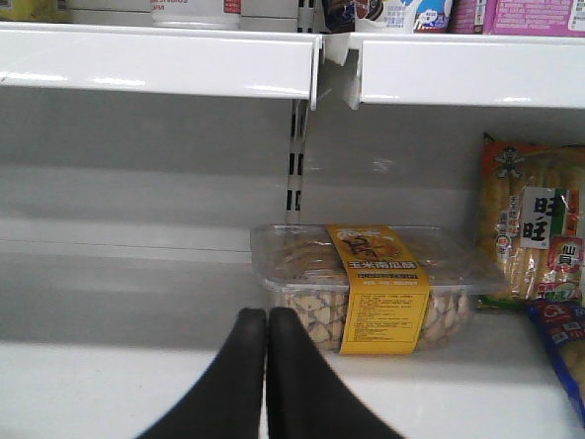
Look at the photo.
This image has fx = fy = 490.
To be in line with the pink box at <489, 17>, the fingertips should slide 5.5 inches right.
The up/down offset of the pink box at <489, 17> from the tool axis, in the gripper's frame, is 3.1 inches up.
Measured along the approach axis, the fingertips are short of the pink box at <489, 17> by 8.9 inches.
